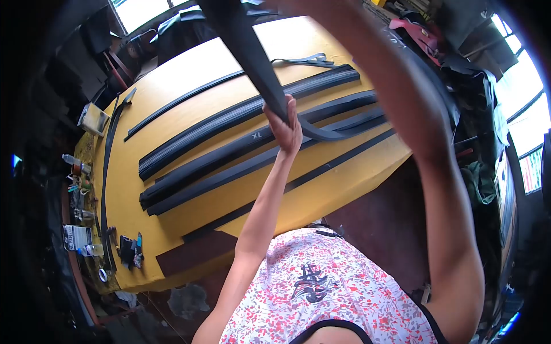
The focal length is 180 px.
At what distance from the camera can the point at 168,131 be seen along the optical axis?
2.406 ft

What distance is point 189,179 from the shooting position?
60.6cm

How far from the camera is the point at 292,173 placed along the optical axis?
1.995 ft

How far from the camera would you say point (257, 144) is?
25.73 inches

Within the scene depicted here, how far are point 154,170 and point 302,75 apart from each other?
82.3 centimetres

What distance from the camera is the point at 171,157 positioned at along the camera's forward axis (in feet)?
2.185

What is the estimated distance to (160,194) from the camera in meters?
0.590

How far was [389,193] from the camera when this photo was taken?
44.23 inches

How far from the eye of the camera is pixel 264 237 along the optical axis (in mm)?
367

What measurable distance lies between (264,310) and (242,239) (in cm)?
17.3

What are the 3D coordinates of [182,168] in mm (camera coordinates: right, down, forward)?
(-364, -13, 629)

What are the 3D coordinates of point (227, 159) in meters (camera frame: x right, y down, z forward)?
(-0.178, -0.047, 0.633)

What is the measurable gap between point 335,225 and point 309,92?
44.31 inches

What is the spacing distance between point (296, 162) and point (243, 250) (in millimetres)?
367

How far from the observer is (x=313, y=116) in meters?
0.638

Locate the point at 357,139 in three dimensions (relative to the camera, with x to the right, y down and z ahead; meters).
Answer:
(0.330, -0.132, 0.656)
